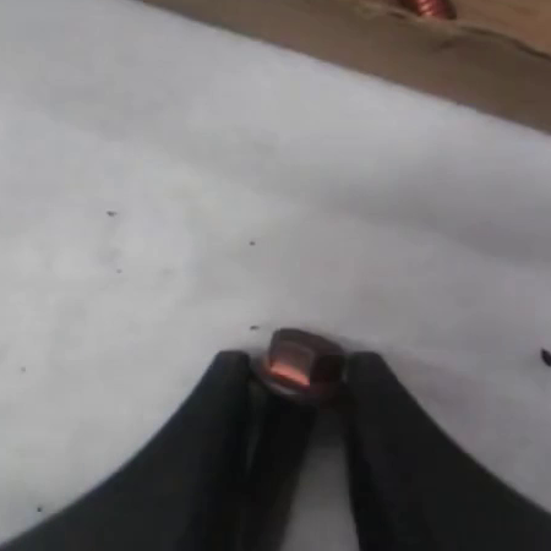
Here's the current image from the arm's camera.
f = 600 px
The copper bolt is approximately 15 mm in width.
